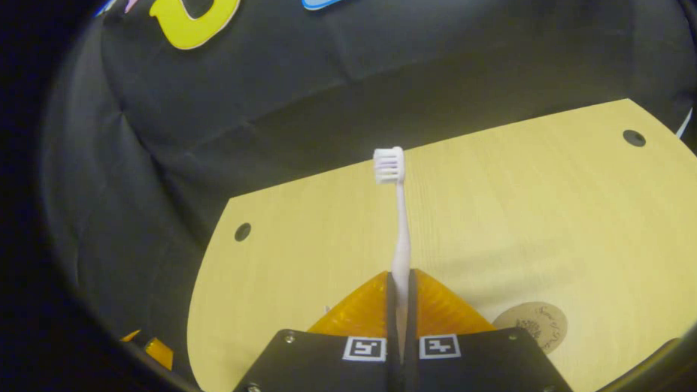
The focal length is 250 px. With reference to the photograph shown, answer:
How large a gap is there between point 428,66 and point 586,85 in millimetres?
386

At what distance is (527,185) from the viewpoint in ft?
1.034

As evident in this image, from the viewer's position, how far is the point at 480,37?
29.1 cm

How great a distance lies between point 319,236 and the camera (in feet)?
1.472

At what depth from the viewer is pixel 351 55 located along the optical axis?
0.366 metres

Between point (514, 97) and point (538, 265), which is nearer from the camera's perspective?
point (538, 265)

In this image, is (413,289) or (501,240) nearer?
(413,289)

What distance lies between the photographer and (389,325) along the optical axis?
89mm

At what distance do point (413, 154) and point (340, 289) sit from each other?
0.349 m

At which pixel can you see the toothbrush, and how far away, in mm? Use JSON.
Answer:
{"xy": [402, 260], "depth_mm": 138}

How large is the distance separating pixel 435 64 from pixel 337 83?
18.3cm

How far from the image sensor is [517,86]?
36.2 cm

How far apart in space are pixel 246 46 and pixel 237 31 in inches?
1.77

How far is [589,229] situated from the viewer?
0.209 metres

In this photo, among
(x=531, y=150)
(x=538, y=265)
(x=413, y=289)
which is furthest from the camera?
(x=531, y=150)

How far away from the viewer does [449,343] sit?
0.064 meters

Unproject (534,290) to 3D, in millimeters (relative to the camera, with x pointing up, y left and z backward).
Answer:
(-134, -216, -213)

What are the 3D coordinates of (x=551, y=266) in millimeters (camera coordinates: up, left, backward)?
(-104, -246, -219)
